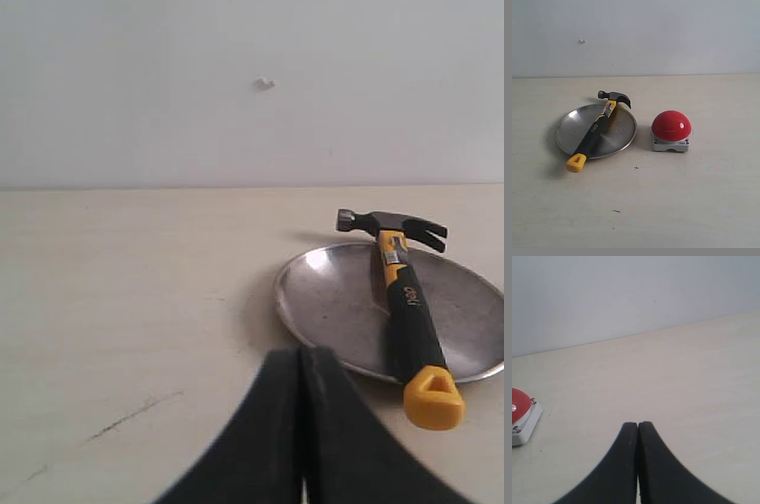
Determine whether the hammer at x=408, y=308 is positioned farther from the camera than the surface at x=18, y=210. no
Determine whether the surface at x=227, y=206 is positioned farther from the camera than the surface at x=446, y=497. yes
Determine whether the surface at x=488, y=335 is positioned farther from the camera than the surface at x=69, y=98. no
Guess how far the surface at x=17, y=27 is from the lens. approximately 589 millimetres
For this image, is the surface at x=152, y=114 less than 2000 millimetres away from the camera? yes
